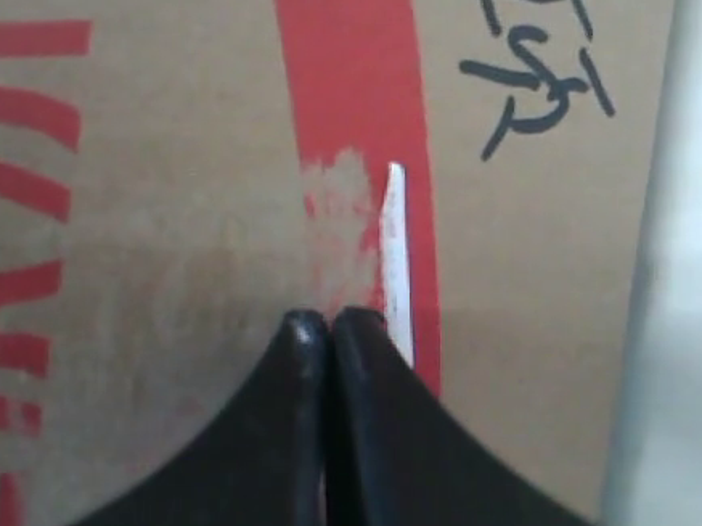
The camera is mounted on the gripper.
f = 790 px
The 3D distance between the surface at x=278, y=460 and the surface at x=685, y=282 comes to 13.1 centimeters.
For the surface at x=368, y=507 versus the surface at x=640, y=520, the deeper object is the surface at x=640, y=520.
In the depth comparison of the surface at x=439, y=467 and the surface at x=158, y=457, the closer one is the surface at x=439, y=467.
